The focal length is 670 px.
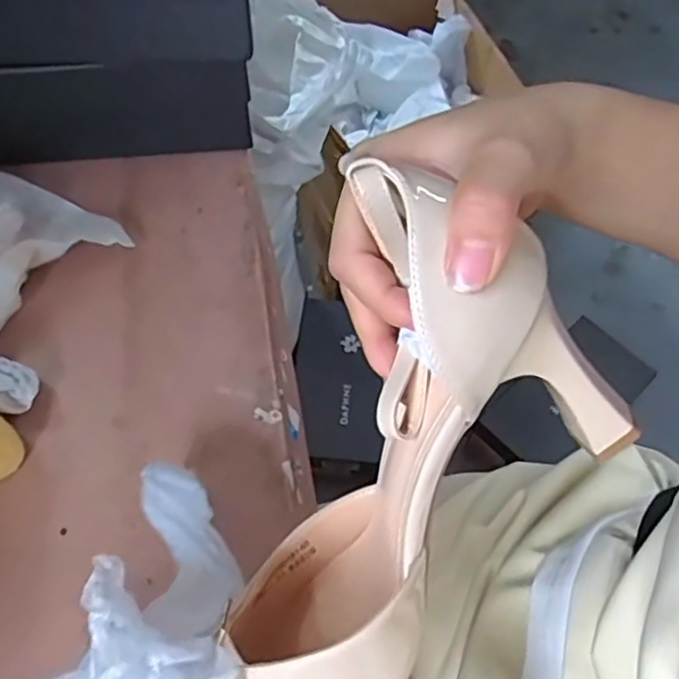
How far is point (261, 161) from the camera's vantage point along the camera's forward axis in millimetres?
776

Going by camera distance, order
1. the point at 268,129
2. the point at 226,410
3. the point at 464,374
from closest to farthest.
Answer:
the point at 464,374, the point at 226,410, the point at 268,129

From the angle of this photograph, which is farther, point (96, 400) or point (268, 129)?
point (268, 129)

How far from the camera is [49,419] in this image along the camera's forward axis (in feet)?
1.490

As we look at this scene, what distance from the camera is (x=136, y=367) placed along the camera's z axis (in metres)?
0.468

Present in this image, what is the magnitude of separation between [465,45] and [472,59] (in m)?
0.028

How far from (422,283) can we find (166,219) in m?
0.369

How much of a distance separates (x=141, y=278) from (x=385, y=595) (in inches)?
12.27

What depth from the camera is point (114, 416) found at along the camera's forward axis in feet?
1.484

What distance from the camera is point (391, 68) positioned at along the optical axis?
3.611ft

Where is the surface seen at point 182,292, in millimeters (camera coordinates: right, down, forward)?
(-116, -35, 495)

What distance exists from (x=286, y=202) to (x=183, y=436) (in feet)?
1.778

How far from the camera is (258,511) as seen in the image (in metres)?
0.423

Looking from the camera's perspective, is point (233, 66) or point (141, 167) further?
point (141, 167)

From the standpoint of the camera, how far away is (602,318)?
44.38 inches

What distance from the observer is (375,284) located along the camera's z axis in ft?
0.771

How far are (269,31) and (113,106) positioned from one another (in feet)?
1.365

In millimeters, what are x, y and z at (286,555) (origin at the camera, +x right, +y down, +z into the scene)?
(-23, 94, 295)

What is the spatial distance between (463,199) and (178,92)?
36.6cm

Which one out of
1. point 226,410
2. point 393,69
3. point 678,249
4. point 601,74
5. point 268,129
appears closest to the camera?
point 678,249

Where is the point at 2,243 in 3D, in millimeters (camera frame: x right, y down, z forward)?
(-235, -67, 468)

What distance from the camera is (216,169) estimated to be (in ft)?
1.811

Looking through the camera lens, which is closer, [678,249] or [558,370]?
[558,370]
